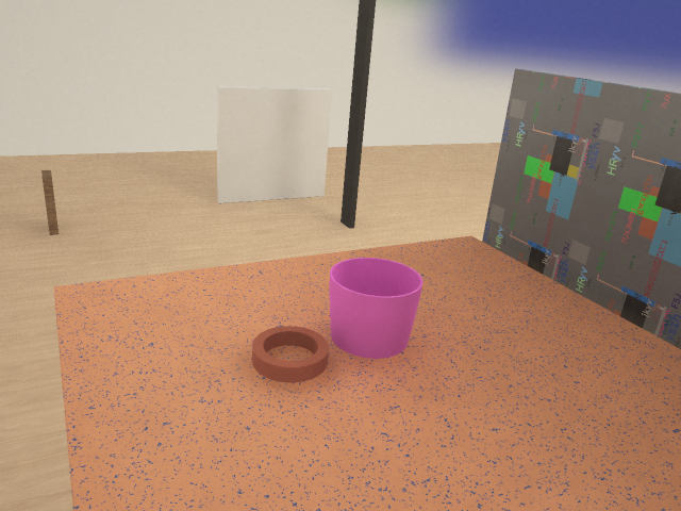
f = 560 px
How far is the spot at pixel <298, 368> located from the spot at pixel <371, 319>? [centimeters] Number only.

12.2

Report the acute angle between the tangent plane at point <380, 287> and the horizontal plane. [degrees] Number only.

85

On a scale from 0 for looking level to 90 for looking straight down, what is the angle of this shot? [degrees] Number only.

23

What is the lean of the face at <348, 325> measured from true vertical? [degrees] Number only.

6

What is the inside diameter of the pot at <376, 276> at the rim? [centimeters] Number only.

13.0

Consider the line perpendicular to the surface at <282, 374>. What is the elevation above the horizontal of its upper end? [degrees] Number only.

0

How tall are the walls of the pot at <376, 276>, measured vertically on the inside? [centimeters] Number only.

9.9

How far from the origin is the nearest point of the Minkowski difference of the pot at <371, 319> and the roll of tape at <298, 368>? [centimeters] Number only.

2.4

